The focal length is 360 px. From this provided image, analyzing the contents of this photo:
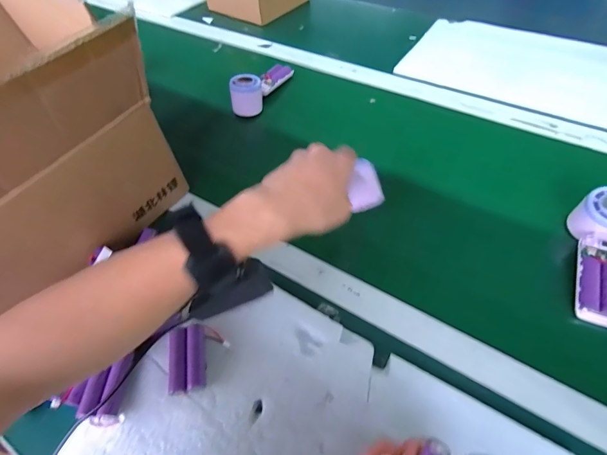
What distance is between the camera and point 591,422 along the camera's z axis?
1.116ft

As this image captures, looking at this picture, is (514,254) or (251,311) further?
(514,254)

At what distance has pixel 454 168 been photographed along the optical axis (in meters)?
0.589

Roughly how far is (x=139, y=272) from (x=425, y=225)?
47.5 cm

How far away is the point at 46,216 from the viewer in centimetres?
36.8

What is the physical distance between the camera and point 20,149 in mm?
311

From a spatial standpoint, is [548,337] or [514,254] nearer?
[548,337]

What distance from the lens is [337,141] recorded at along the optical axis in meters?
0.653

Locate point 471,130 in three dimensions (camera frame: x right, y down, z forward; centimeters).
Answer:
(27.5, -15.9, 58.5)

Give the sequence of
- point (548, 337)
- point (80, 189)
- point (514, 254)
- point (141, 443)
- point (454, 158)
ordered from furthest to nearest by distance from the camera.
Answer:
point (454, 158)
point (514, 254)
point (548, 337)
point (80, 189)
point (141, 443)

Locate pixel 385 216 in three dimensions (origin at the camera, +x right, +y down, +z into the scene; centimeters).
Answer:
(14.1, -1.8, 61.5)

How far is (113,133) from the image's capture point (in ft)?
1.287

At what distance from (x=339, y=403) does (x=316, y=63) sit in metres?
0.653

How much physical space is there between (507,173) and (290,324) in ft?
1.344

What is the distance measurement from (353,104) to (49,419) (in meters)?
0.636

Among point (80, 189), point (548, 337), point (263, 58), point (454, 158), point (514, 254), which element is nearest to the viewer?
point (80, 189)

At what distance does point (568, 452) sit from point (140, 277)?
0.388 meters

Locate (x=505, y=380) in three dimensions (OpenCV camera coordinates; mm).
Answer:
(213, 161, 376)

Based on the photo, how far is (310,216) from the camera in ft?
0.988

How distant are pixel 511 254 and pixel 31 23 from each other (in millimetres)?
765

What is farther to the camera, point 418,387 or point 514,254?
point 514,254

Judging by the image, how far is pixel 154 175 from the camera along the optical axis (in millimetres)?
471

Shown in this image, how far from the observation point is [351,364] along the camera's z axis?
0.371 m
